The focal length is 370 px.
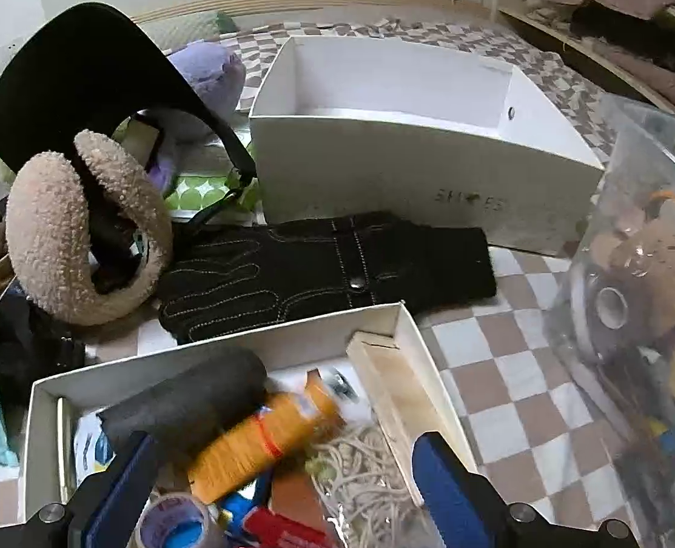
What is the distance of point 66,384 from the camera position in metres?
0.203

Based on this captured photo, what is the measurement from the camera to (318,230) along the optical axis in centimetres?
31.4

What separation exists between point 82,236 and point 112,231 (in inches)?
3.71

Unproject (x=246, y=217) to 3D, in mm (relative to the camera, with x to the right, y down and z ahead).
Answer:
(-80, -52, 329)

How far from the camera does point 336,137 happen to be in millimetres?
274

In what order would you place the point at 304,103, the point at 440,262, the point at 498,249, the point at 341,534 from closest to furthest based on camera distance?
the point at 341,534, the point at 440,262, the point at 498,249, the point at 304,103

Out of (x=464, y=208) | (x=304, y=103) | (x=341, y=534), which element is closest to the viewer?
(x=341, y=534)

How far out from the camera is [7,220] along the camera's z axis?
217 mm

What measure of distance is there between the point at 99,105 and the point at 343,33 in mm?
718

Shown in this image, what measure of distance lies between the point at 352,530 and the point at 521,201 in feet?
0.956

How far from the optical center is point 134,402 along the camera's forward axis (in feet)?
0.579

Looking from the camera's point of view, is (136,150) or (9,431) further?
(136,150)

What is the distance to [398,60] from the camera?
0.443 meters

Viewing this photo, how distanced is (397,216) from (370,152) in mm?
65

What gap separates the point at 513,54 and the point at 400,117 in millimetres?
597

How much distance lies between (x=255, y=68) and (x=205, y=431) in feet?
2.150

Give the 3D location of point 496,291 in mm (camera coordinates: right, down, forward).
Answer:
(133, 10, 294)

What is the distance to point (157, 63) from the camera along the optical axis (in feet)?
0.728

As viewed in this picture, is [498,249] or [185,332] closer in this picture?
[185,332]

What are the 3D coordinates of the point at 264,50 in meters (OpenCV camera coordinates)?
(-0.137, -0.495, 0.701)

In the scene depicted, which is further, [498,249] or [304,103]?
[304,103]

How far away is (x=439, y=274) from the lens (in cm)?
28.8

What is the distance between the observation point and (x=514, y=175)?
0.937ft
